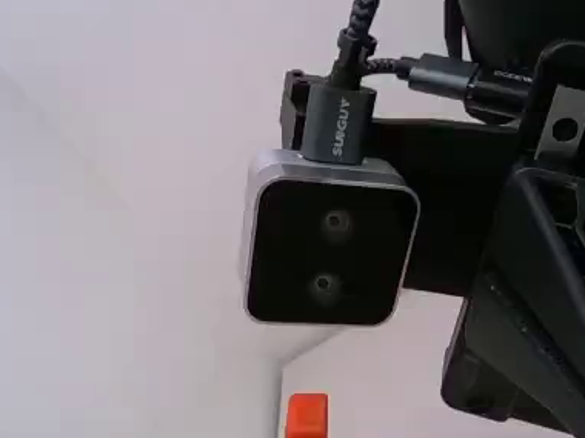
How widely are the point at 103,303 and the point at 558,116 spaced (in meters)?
0.712

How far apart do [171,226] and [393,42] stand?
436mm

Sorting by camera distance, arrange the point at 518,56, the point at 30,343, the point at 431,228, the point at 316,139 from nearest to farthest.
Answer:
the point at 316,139 < the point at 431,228 < the point at 518,56 < the point at 30,343

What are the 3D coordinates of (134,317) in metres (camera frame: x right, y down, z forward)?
(-0.210, 0.133, 0.805)

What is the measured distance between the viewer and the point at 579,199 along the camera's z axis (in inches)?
4.82

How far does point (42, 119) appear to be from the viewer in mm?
908

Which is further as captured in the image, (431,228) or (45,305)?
(45,305)

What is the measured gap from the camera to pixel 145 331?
805 mm

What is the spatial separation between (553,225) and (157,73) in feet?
2.692

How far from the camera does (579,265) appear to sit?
11.2 cm

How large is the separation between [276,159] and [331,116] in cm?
1.7

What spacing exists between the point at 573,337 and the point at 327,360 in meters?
0.903

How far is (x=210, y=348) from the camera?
2.977ft

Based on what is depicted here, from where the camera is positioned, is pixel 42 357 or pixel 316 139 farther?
pixel 42 357

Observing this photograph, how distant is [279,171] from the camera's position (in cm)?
14.1

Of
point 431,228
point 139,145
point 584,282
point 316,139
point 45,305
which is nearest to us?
point 584,282

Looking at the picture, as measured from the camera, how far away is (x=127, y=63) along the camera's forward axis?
2.861ft

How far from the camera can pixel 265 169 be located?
0.473 feet

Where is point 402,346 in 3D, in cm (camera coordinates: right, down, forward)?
(16.4, 19.0, 87.5)

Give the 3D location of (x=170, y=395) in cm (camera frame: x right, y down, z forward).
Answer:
(-15.6, 22.8, 76.3)

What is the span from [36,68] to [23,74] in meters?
0.021

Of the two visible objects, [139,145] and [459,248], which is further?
[139,145]

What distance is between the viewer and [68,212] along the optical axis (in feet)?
2.712
